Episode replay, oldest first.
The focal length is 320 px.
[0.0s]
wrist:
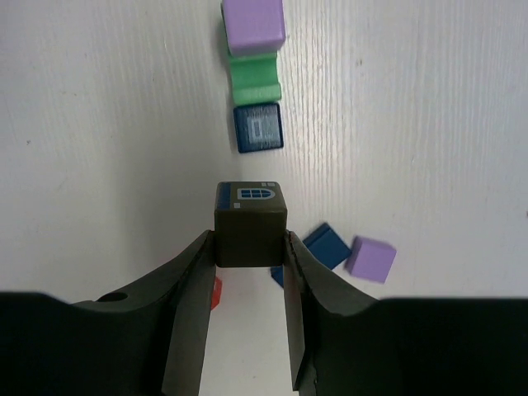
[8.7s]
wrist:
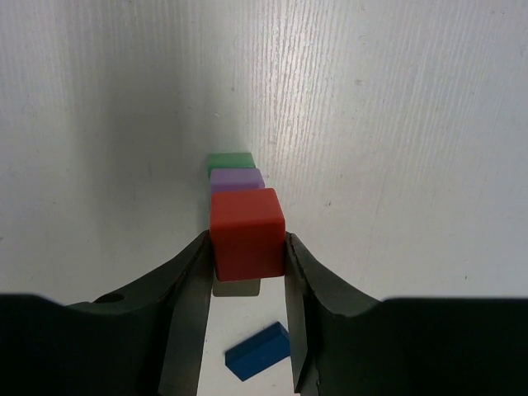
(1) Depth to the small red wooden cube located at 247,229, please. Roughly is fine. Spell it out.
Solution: One hundred twenty-eight millimetres.
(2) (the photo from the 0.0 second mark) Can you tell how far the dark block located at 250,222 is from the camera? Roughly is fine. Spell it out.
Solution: One hundred thirty-one millimetres.
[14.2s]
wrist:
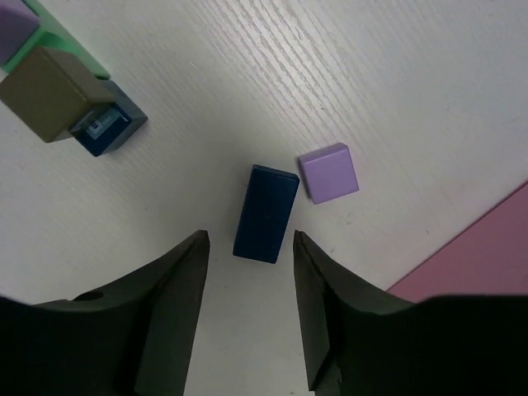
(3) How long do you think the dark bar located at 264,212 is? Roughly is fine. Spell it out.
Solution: Sixty-one millimetres.
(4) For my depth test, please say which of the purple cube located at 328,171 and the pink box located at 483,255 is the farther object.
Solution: The pink box.
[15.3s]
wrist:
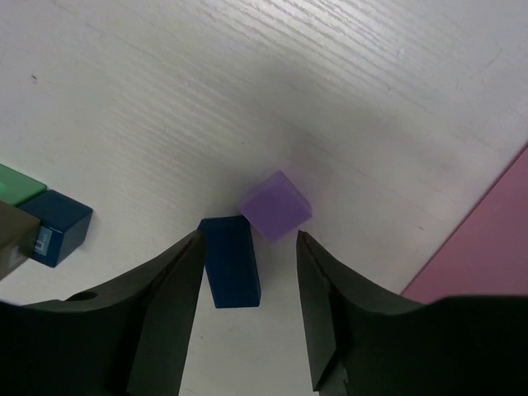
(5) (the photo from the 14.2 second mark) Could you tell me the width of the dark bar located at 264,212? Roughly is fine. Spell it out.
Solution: Thirty millimetres.
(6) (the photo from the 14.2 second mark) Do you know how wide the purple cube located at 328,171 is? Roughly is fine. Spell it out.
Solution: Thirty-one millimetres.
